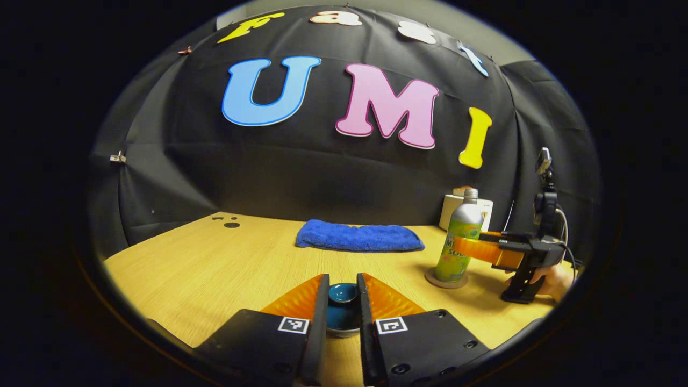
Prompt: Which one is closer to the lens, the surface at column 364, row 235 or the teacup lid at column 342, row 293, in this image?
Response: teacup lid at column 342, row 293

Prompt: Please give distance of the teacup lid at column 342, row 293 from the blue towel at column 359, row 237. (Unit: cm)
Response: 29.7

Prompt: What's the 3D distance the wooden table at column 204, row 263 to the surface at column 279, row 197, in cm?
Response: 35.0

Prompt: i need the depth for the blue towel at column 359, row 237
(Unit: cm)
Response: 41.3

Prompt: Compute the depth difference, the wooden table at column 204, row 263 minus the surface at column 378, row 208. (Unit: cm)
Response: -35.0

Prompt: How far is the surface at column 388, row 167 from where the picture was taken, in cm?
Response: 52.6

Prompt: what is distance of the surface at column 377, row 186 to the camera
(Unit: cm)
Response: 54.4

